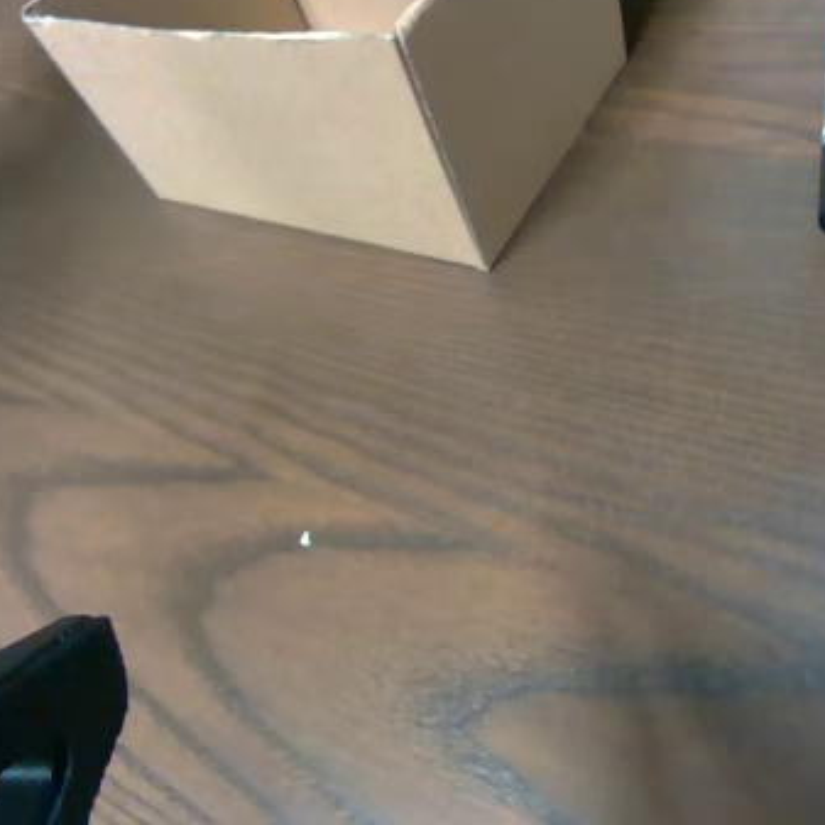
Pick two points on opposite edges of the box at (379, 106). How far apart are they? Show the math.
Physical size ≈ 21.2 cm
Edge pixels: (91, 106), (593, 106)
Size in pixels = 593 − 91 = 502 px
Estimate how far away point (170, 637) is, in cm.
24.2
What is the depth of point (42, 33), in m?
0.308
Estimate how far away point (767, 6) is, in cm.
35.2
